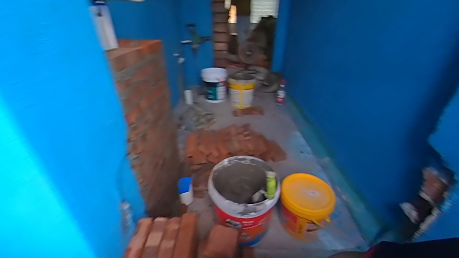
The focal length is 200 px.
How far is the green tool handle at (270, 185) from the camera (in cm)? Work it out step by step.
Edge pixels: (272, 171), (269, 199)
Actual size ≈ 11.1 cm
Apparent size = √((272 − 269)² + (199 − 171)²) = 28 px
Distance = focal length × actual size ÷ apparent size = 200 × 11.1 ÷ 28 = 79.3 cm
